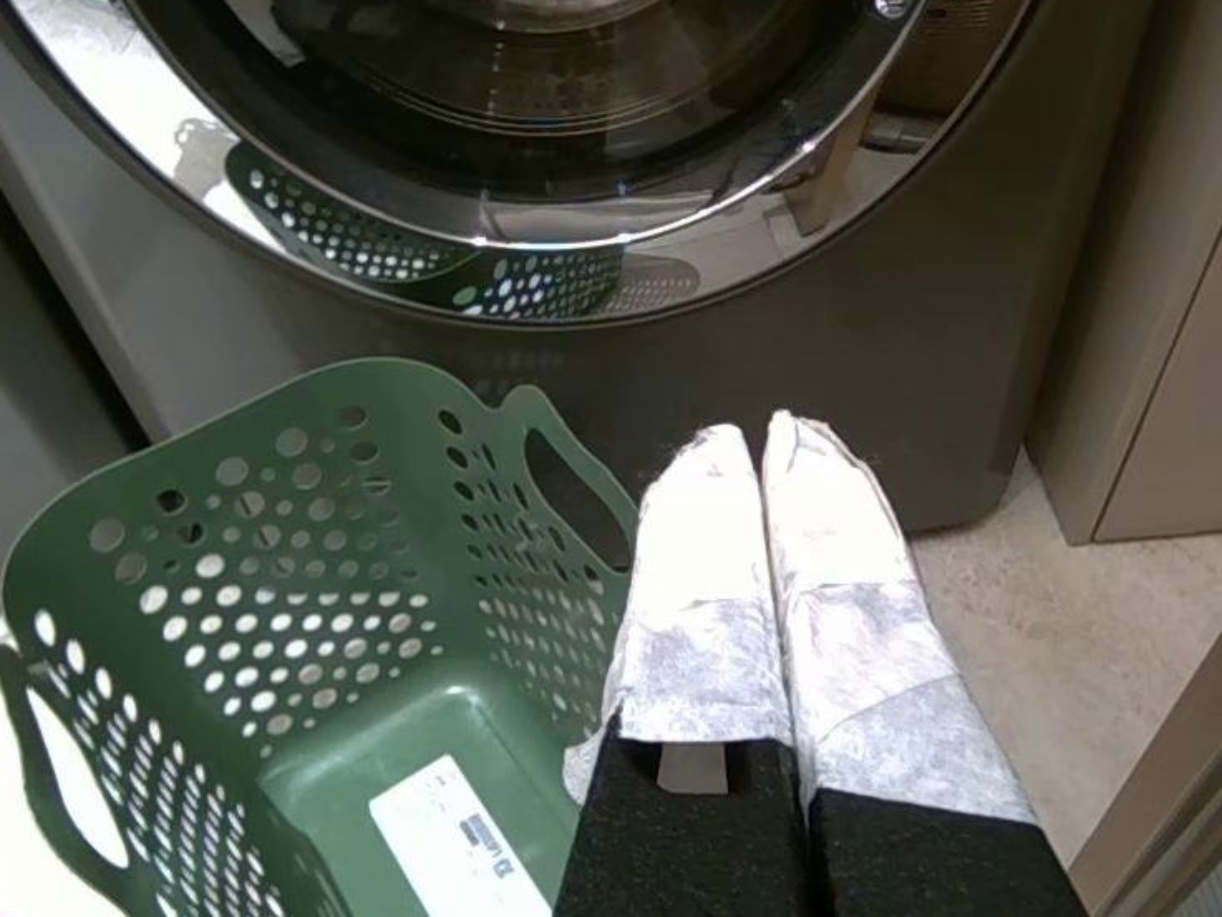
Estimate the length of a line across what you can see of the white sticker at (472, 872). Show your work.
Real size ≈ 6.8 cm
Endpoints: (423, 903), (512, 849)
Size in the image = sqrt((512 - 423)^2 + (903 - 849)^2) = 104 px
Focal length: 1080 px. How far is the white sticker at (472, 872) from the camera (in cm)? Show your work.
Depth = focal length * real size / size in the image = 1080 * 6.8 / 104 = 70.6 cm
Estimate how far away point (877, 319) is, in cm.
68.9
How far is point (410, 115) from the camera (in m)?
0.562
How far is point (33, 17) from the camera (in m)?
0.509
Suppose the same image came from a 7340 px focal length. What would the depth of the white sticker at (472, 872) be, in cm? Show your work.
Depth = focal length * real size / size in the image = 7340 * 6.8 / 104 = 479.9 cm
